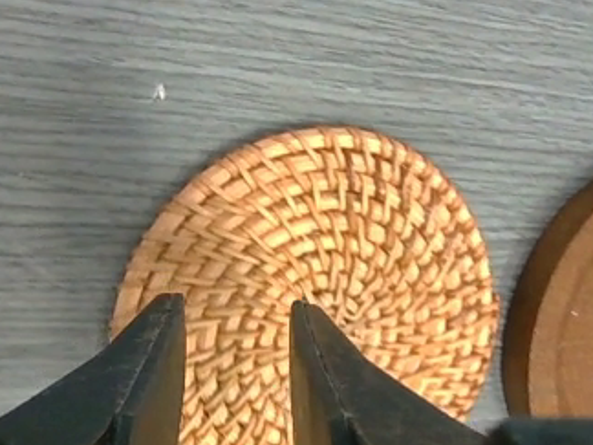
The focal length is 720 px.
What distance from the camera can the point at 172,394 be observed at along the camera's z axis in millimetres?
122

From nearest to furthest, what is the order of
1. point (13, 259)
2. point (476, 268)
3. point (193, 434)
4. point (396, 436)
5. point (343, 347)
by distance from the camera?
point (396, 436) → point (343, 347) → point (13, 259) → point (193, 434) → point (476, 268)

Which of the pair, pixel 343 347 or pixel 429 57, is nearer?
pixel 343 347

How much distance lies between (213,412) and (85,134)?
7.2 cm

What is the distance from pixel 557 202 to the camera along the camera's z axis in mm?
212

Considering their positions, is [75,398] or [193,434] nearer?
[75,398]

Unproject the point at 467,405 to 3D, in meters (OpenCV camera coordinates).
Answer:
(0.048, 0.051, 0.204)

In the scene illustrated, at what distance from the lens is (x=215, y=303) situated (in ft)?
0.547

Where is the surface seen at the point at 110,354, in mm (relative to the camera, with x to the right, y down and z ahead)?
(-28, 20, 106)

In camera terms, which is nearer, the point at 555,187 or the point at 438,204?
the point at 438,204

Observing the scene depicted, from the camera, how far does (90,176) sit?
0.155m

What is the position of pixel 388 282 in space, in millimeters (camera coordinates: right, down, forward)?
(23, 15, 186)

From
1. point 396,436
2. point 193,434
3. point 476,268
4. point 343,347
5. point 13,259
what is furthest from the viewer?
point 476,268

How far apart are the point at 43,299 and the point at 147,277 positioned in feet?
0.077

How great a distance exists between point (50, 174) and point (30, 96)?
0.67 inches

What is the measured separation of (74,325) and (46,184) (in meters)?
0.032

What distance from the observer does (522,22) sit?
0.196 meters

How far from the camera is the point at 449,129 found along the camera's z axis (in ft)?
0.629

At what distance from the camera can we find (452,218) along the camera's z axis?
0.624 feet

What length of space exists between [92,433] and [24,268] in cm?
8.5

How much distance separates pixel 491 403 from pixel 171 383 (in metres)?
0.127

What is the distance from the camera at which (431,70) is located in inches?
7.34

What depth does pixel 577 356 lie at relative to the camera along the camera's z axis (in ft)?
0.699
